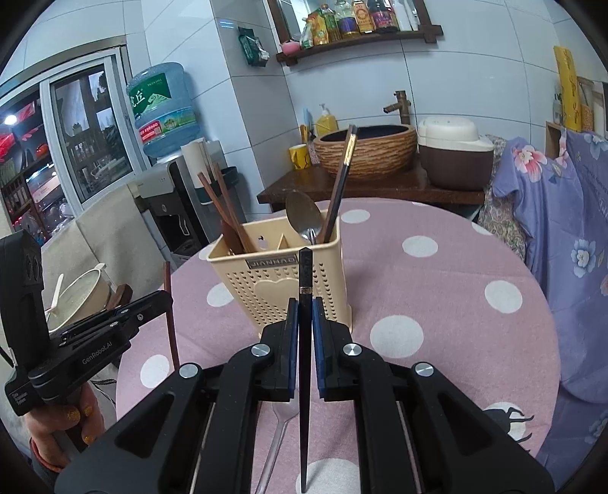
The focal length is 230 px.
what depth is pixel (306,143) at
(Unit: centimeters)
107.5 centimeters.
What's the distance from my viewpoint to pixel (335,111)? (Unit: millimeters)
975 millimeters.
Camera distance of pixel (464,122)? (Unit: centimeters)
46.3 centimeters.
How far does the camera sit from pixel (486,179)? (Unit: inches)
18.9 inches.
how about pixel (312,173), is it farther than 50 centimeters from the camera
Yes.
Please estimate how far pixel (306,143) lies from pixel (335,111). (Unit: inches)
8.4 inches.
